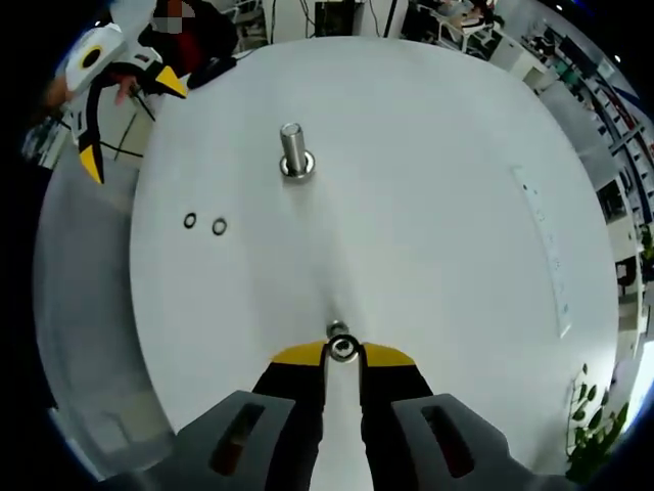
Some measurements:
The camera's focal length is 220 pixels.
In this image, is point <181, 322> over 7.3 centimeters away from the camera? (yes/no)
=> Yes.
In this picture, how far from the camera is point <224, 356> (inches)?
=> Looks like 6.7 inches.
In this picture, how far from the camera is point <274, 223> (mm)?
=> It's about 203 millimeters away.
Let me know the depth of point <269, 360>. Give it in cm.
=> About 17.3 centimeters from the camera.
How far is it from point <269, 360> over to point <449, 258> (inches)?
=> roughly 7.9 inches
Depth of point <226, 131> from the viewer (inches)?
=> Point <226, 131> sits about 9.1 inches away.
